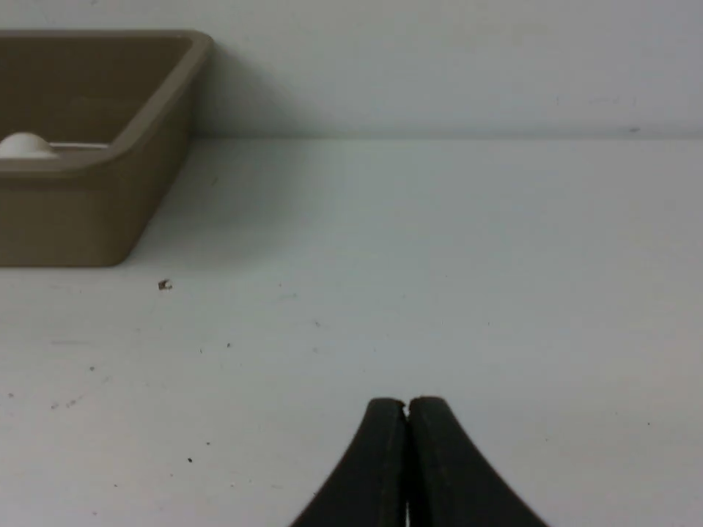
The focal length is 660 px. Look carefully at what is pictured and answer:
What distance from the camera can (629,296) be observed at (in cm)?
39.5

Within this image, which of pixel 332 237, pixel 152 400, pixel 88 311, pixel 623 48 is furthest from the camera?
pixel 623 48

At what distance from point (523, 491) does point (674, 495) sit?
6.5cm

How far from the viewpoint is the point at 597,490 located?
11.22 inches

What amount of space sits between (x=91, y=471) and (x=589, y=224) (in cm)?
34.5

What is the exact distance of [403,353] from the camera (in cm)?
35.9

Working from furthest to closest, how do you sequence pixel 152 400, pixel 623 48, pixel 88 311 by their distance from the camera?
pixel 623 48, pixel 88 311, pixel 152 400

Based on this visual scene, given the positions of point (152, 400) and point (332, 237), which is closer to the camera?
point (152, 400)

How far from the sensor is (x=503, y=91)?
1.824 feet

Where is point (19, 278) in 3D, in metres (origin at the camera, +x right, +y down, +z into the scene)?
(-0.206, 0.010, 0.426)

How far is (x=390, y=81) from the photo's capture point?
1.830 feet

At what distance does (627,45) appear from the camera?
526mm

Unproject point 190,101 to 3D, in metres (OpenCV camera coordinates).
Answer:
(-0.128, -0.129, 0.540)

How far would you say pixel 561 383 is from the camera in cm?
33.8

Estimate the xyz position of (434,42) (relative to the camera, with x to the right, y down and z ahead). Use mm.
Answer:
(67, -177, 536)

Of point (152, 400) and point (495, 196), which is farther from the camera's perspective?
point (495, 196)

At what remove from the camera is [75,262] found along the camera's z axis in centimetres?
42.6

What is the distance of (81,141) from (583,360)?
1.474ft

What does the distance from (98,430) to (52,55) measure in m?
0.350

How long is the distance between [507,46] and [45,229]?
1.202 feet

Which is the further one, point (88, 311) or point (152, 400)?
point (88, 311)

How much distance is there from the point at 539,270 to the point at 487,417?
0.131 meters

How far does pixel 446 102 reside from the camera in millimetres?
565
